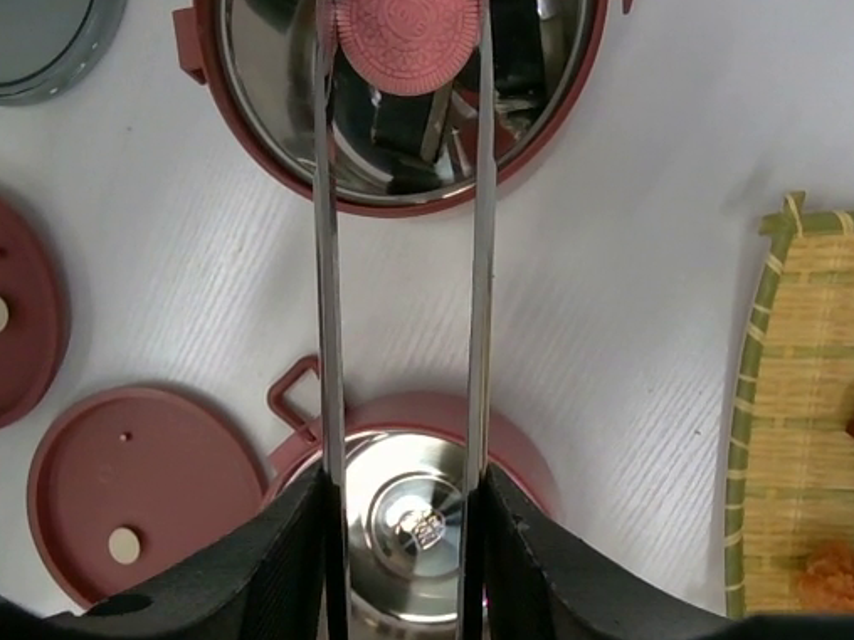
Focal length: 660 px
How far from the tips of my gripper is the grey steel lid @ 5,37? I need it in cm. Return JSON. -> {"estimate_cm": 33.9}
